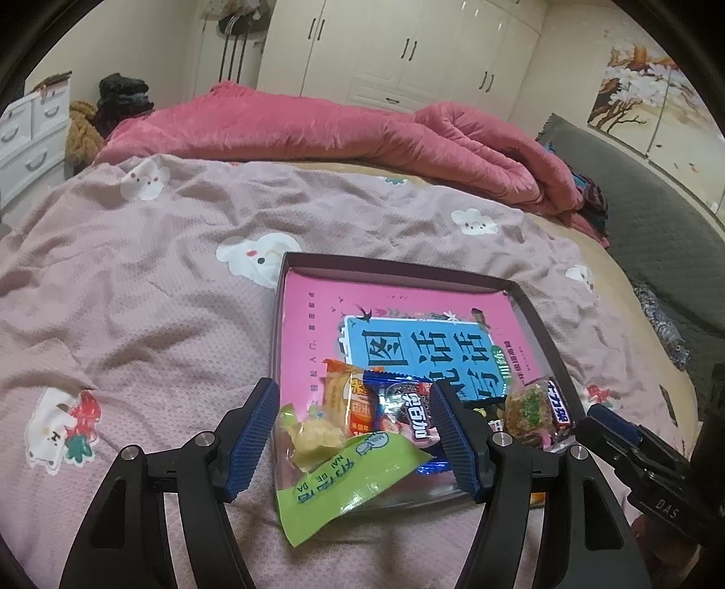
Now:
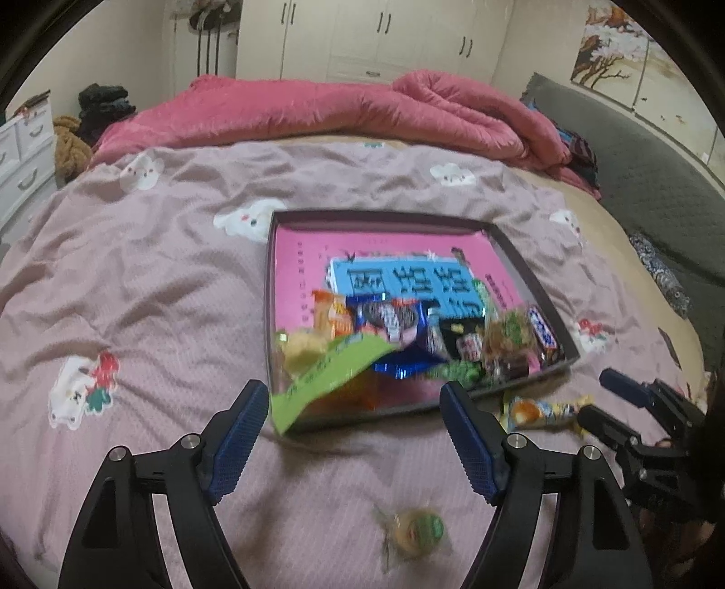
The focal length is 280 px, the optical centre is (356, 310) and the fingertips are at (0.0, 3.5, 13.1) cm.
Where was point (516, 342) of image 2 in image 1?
[533, 421]
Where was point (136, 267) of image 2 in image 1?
[125, 298]
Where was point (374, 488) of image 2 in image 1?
[378, 573]
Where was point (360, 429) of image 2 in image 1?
[369, 521]
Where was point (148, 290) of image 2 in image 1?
[137, 331]
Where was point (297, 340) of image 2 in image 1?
[310, 433]
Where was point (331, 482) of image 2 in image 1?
[335, 568]
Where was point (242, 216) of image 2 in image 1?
[249, 251]
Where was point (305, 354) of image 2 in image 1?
[320, 452]
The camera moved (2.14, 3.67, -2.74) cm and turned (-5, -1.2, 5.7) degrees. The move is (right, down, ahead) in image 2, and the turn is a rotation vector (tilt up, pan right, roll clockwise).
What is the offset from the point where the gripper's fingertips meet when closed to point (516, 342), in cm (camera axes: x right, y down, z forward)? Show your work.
In image 1: (533, 421)
Lens distortion: too large to triangulate
Depth ≈ 23.0 cm
Right of the camera ≈ 14.9 cm
Down from the camera ≈ 3.0 cm
Offset = (right, down, depth) − fingertips = (14.9, 3.0, 23.0) − (0.0, 3.5, 13.1) = (14.9, -0.5, 9.9) cm
Between the fingers? no
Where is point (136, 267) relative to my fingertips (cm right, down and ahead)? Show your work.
In image 1: (125, 298)
Lens distortion: too large to triangulate
Depth ≈ 22.0 cm
Right of the camera ≈ -22.8 cm
Down from the camera ≈ -4.4 cm
Offset = (right, down, depth) − fingertips = (-22.8, -4.4, 22.0) − (0.0, 3.5, 13.1) = (-22.8, -7.9, 8.9) cm
Between the fingers? no
